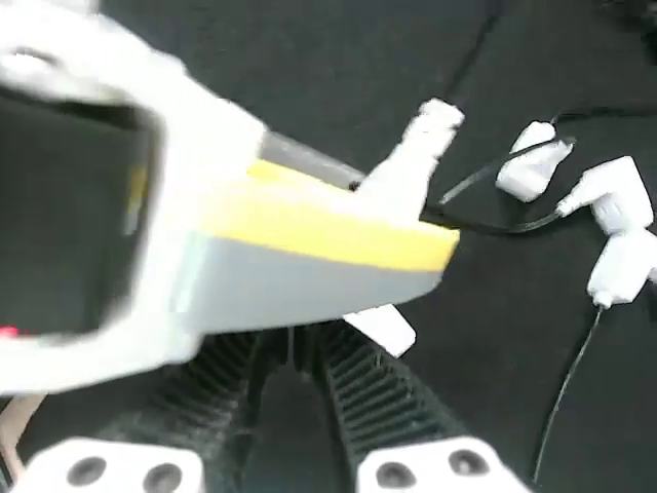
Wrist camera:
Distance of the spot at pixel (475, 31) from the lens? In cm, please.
36.9 cm

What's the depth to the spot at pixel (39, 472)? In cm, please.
7.1 cm

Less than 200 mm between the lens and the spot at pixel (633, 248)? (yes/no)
no

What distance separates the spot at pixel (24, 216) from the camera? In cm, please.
5.5 cm

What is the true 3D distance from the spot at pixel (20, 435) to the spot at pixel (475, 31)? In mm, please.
405 mm

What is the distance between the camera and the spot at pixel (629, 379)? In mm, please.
317 mm

